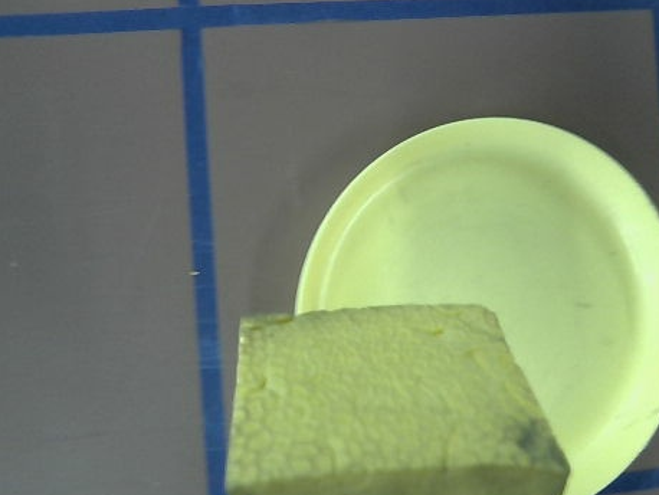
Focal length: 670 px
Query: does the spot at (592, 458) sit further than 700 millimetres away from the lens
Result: no
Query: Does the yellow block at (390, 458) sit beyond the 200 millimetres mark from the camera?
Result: no
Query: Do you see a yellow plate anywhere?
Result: yes
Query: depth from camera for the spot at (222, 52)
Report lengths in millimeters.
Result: Roughly 306 millimetres from the viewpoint.
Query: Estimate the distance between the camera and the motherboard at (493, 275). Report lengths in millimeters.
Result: The camera can't see the motherboard from here.
